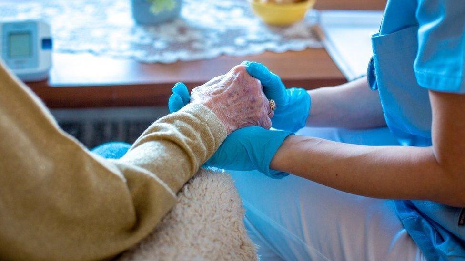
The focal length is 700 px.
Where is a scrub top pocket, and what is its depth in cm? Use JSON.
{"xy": [402, 87], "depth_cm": 108.6}
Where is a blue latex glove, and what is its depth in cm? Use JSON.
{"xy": [239, 143], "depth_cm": 111.3}
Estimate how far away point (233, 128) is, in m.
1.140
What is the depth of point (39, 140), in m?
0.859
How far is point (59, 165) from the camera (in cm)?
87.1
